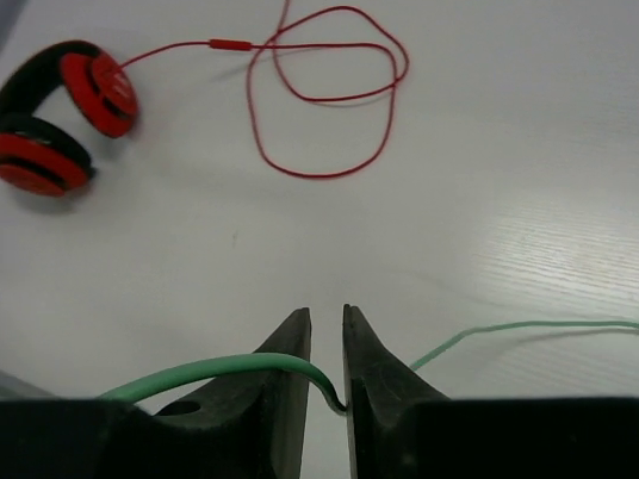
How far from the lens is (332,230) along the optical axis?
1.345 feet

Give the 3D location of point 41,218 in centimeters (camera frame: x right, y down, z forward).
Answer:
(-30.3, -2.2, 52.6)

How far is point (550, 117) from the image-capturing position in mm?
379

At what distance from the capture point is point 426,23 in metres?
0.45

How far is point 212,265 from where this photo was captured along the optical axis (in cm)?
43.8

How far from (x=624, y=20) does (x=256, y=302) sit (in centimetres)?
39.1

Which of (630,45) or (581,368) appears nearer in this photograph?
(581,368)

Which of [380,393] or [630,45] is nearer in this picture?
[380,393]

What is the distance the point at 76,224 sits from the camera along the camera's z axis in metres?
0.51

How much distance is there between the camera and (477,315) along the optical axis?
1.143 ft

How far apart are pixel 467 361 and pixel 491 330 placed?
2.9cm

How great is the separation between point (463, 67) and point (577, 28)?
0.326 feet

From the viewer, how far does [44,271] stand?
0.50 meters

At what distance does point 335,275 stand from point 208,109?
233mm

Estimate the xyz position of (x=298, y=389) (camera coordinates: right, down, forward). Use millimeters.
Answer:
(-5, 34, 107)

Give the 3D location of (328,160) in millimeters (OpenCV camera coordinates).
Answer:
(9, -72, 433)

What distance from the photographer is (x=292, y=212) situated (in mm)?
428

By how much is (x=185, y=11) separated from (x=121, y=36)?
0.09 meters

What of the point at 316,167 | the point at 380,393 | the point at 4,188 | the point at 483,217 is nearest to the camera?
the point at 380,393

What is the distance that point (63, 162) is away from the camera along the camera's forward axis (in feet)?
1.53

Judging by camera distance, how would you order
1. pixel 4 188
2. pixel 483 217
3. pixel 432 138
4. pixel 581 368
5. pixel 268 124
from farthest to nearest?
pixel 4 188
pixel 268 124
pixel 432 138
pixel 483 217
pixel 581 368

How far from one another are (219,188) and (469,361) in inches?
10.89

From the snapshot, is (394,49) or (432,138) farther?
(394,49)
